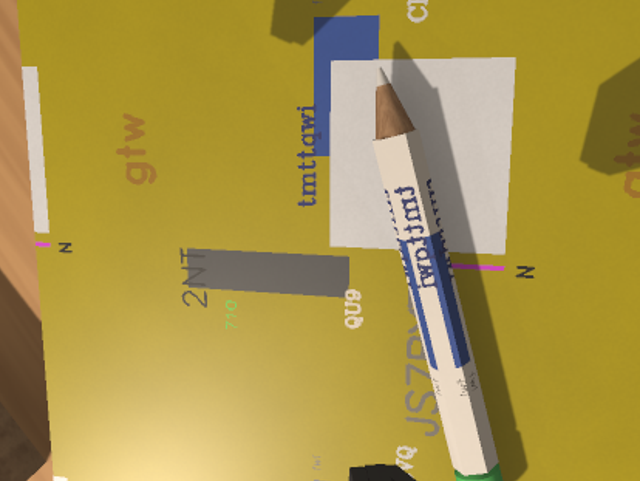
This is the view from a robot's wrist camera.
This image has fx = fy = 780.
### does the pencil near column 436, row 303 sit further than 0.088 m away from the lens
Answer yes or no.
Yes

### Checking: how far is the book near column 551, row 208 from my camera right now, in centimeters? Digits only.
16.4

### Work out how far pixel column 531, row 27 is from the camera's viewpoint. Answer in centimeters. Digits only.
15.7

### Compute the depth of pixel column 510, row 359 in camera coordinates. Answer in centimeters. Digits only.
17.3

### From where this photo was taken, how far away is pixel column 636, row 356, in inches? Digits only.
6.6

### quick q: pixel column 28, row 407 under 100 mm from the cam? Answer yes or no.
No

